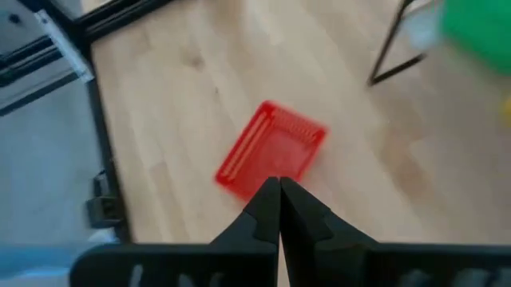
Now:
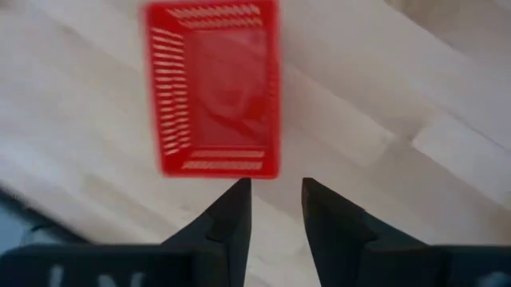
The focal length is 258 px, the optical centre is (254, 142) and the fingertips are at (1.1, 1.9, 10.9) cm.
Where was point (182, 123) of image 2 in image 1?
[237, 167]
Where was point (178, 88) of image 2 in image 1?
[248, 149]
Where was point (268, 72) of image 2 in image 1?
[301, 168]
